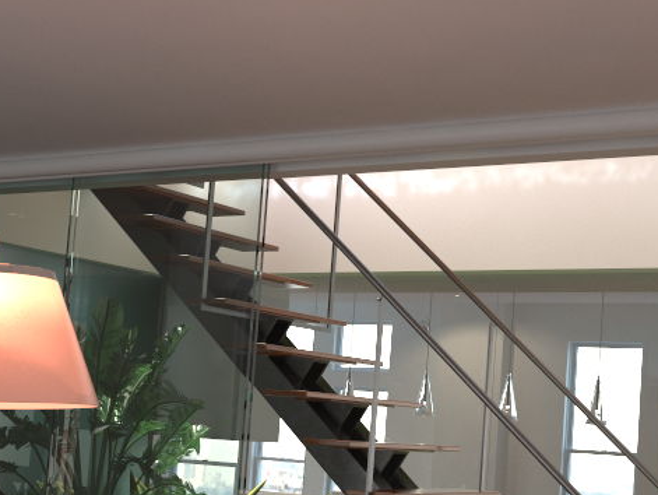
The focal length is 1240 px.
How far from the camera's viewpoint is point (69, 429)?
4714mm

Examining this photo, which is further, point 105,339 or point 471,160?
point 105,339

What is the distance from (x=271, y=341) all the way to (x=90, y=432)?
833mm

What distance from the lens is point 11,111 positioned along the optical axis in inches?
166

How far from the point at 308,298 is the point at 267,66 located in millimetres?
3947

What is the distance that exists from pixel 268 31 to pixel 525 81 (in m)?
0.71

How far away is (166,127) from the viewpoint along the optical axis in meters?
4.24

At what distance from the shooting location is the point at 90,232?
15.8 feet

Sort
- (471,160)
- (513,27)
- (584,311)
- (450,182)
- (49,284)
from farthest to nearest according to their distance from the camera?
(450,182)
(584,311)
(471,160)
(513,27)
(49,284)

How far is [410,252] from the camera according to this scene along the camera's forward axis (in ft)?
22.1

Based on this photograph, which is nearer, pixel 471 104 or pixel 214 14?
pixel 214 14

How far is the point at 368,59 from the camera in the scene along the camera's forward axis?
129 inches

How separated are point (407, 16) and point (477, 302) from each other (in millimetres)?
2210

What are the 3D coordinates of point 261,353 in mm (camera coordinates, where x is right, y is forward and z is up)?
(-253, 4777, -404)

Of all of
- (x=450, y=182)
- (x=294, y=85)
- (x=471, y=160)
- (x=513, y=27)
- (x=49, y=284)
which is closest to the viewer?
(x=49, y=284)

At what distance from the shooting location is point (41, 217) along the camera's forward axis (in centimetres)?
498

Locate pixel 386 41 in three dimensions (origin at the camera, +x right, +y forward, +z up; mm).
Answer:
(144, 3106, 506)

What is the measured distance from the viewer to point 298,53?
129 inches

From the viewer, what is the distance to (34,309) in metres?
2.20

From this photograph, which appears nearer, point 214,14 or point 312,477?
point 214,14

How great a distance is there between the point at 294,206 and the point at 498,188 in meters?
1.34

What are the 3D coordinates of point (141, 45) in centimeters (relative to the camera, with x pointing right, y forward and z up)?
(-48, 334, 52)

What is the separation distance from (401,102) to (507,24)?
796 mm
